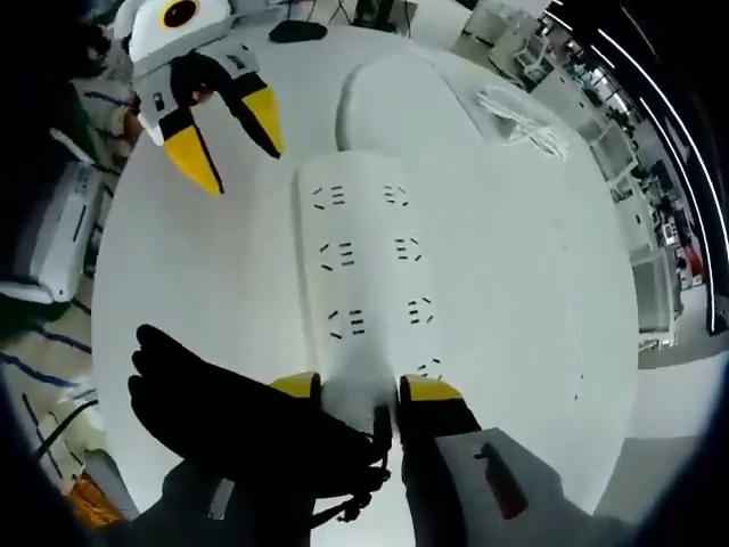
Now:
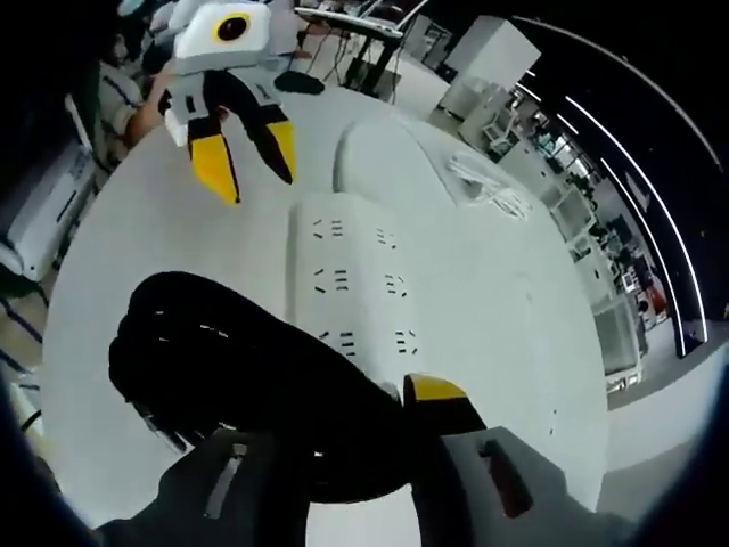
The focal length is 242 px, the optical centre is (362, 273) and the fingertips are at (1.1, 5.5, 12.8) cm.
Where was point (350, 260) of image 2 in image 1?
[354, 230]
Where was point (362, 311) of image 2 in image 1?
[370, 285]
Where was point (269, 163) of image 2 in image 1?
[254, 139]
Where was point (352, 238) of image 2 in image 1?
[355, 204]
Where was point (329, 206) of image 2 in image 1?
[329, 171]
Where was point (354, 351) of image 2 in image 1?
[363, 329]
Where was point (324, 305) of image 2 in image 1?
[331, 284]
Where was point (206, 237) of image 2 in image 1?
[211, 230]
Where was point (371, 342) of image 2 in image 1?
[381, 317]
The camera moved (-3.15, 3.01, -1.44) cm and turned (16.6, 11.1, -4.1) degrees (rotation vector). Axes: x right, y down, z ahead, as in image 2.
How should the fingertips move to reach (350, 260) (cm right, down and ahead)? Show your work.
Same point in image 1: (354, 230)
Lens distortion: small
Without the rotation = (354, 230) rotated by (-16.6, -11.1, 4.1) degrees = (307, 298)
Shift in x = 307 − 350 = -43 px
Pixels from centre = 307 − 362 = -55 px
Depth = (focal length × move right − pixels from centre × move ahead) / shift = (242 × (-3.15) − (-55) × (-1.44)) / (-43) = (-762.3 − 79.2) / (-43) = -841.5 / (-43) = 19.6 cm
Right of the camera = (x − centre x) × depth / focal length = (350 − 362) × 19.6 / 242 = -1.0 cm
Down from the camera = (y − centre y) × depth / focal length = (260 − 273) × 19.6 / 242 = -1.1 cm
From the fingertips = (right, down, depth) − fingertips = (-1.0, -1.1, 19.6) − (1.1, 5.5, 12.8) = (-2.1, -6.6, 6.8) cm
Between the fingers? no
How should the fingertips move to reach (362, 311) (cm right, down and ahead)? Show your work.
Same point in image 1: (370, 285)
Lens distortion: small
Without the rotation = (370, 285) rotated by (-16.6, -11.1, 4.1) degrees = (318, 358)
Shift in y = 358 − 311 = 47 px
Pixels from centre = 358 − 273 = 85 px
Depth = (focal length × move down − pixels from centre × move ahead) / shift = (242 × 3.01 − 85 × (-1.44)) / 47 = (728.42 − (-122.4)) / 47 = 850.82 / 47 = 18.1 cm
Right of the camera = (x − centre x) × depth / focal length = (362 − 362) × 18.1 / 242 = 0.0 cm
Down from the camera = (y − centre y) × depth / focal length = (311 − 273) × 18.1 / 242 = 2.8 cm
From the fingertips = (right, down, depth) − fingertips = (0.0, 2.8, 18.1) − (1.1, 5.5, 12.8) = (-1.1, -2.7, 5.3) cm
Between the fingers? no
